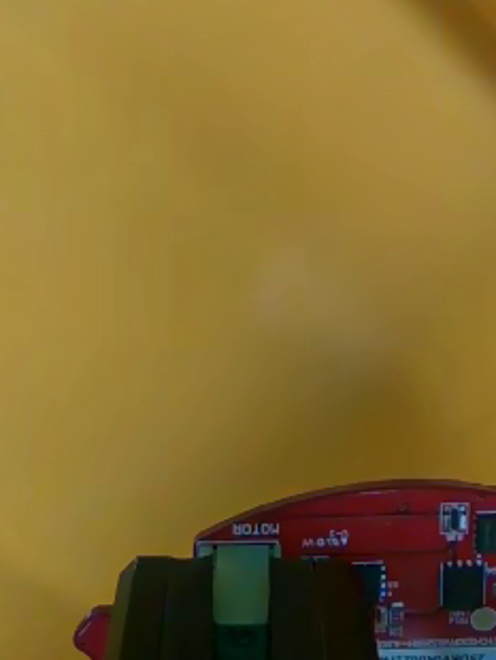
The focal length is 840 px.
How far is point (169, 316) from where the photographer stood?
0.249 metres

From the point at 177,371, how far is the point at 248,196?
6.0 centimetres

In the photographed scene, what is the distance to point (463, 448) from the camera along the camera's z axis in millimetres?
274

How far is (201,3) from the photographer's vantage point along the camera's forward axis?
205mm

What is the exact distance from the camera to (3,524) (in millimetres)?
282

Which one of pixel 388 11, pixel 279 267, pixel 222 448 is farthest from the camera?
pixel 222 448

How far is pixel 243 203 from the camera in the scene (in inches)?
9.18

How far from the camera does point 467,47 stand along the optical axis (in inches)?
8.43

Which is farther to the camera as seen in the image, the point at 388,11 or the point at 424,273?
the point at 424,273

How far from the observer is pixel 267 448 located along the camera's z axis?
0.902 ft

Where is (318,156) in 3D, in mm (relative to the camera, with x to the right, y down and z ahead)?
(19, -48, 227)

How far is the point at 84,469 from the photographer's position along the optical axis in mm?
274

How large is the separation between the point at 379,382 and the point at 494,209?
0.064 metres

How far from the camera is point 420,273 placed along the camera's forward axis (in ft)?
0.812

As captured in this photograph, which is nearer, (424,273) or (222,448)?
(424,273)

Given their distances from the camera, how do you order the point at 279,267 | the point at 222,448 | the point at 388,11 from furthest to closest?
the point at 222,448 → the point at 279,267 → the point at 388,11

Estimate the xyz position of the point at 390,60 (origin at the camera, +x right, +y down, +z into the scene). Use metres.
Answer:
(0.038, -0.072, 0.215)

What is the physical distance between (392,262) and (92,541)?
13.5 centimetres

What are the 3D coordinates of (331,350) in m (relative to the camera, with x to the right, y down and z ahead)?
(0.025, 0.006, 0.259)

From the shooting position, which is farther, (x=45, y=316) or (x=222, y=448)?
(x=222, y=448)

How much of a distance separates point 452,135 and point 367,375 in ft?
0.261

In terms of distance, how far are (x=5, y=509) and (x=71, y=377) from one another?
0.177 feet

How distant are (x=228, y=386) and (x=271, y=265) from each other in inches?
1.67
